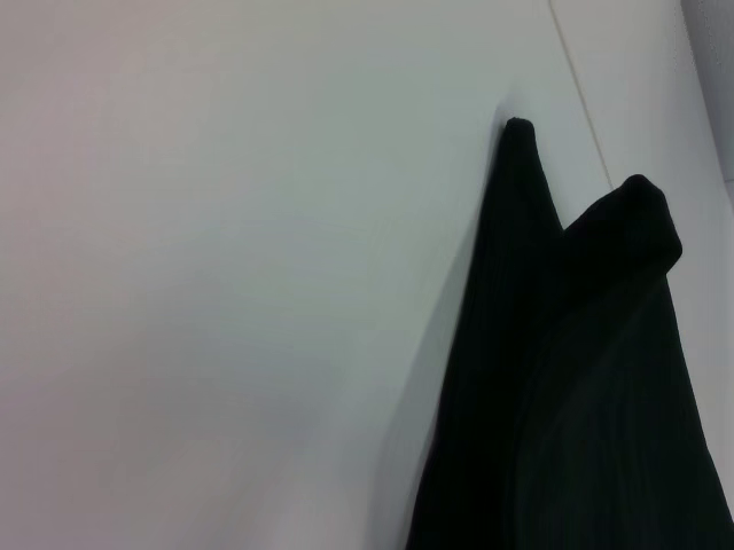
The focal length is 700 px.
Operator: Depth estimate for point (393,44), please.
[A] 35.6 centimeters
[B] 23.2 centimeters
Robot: B
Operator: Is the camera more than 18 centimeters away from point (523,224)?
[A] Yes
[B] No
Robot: A
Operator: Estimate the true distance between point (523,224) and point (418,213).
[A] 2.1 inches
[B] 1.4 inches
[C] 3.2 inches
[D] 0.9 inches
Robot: C
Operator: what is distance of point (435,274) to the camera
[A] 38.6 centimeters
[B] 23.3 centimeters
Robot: B
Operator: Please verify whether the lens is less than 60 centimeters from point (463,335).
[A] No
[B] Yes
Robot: B
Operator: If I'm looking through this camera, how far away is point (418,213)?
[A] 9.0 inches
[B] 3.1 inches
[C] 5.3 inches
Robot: A
